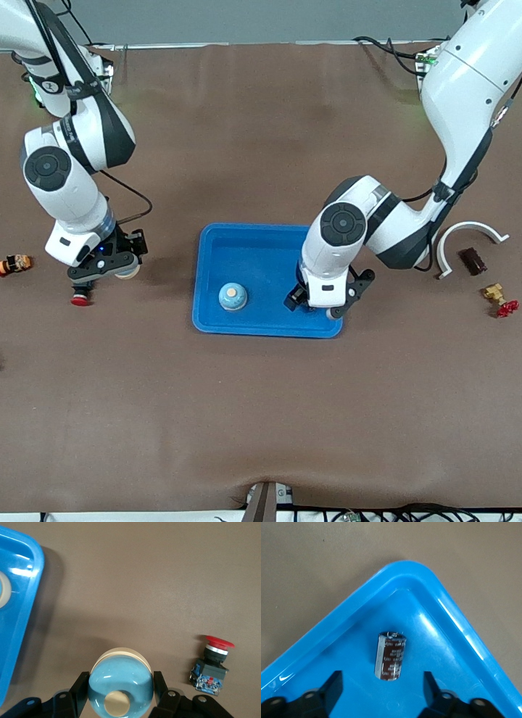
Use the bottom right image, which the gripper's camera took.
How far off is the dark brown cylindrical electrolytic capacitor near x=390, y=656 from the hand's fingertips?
About 1.2 in from the dark brown cylindrical electrolytic capacitor near x=390, y=656.
